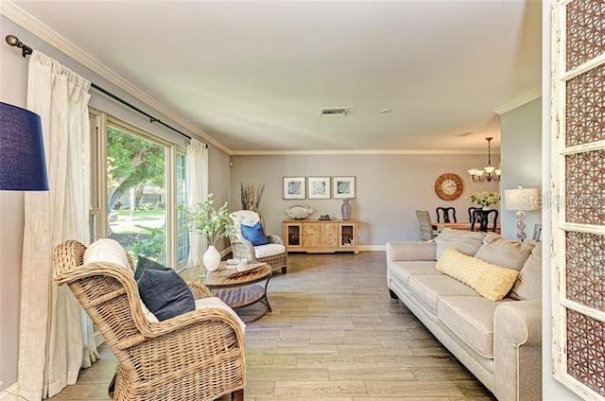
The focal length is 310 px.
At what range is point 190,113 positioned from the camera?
163 inches

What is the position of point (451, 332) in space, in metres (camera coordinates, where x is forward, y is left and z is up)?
(2.28, -1.08, -0.96)

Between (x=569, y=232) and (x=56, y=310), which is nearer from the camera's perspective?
(x=569, y=232)

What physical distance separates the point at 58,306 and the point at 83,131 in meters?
1.27

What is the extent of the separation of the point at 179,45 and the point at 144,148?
75.6 inches

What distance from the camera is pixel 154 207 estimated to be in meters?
4.10

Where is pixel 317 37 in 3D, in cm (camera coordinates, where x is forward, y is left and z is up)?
(218, -10, 114)

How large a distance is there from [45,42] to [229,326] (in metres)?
2.27

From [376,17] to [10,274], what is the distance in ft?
8.93

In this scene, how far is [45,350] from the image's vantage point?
197 centimetres

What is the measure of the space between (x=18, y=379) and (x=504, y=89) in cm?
464

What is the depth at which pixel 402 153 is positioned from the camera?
24.6ft

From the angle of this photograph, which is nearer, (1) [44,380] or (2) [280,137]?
(1) [44,380]

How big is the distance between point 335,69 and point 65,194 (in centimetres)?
229

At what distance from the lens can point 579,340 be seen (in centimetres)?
130

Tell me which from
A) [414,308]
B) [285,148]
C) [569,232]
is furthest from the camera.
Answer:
[285,148]

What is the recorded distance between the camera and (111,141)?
10.2 feet

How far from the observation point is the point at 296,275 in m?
5.09

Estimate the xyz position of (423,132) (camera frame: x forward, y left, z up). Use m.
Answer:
(5.47, -2.13, 1.18)

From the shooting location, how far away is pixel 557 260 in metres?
1.38

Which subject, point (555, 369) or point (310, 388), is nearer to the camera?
point (555, 369)

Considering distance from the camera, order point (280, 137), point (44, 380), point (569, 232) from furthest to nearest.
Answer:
point (280, 137)
point (44, 380)
point (569, 232)

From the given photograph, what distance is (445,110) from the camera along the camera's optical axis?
13.3 ft
